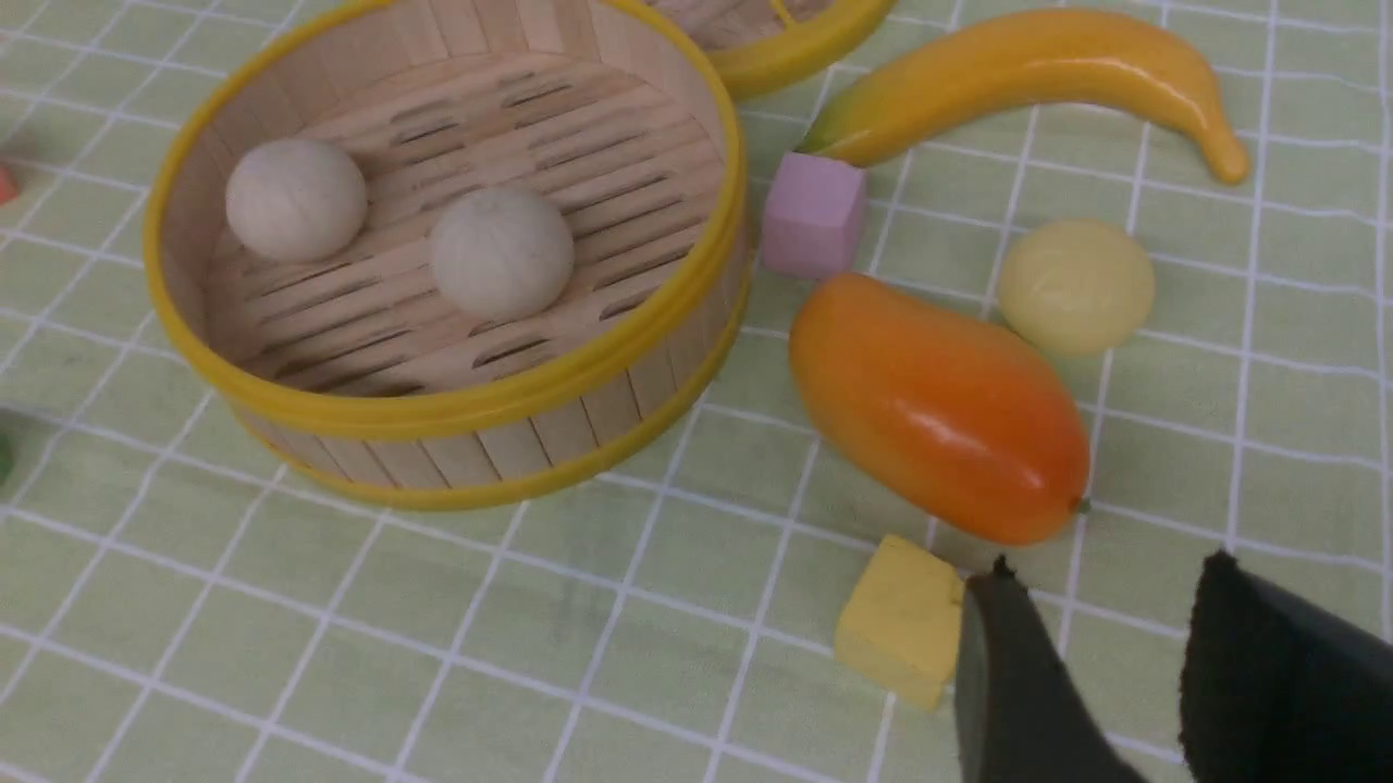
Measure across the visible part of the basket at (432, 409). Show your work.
Physical size: about 21.9 cm
Edge pixels: (146, 254), (749, 254)
Apparent size = 749 - 146 = 603 px
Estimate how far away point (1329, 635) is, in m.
0.093
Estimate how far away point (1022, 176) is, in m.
0.439
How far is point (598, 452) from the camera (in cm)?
36.7
